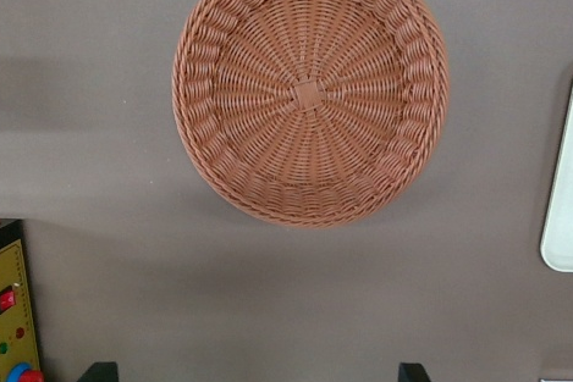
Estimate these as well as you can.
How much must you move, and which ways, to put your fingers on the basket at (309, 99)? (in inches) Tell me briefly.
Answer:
You'd move 1.1 inches to the right, 4.9 inches up and 16.2 inches forward.
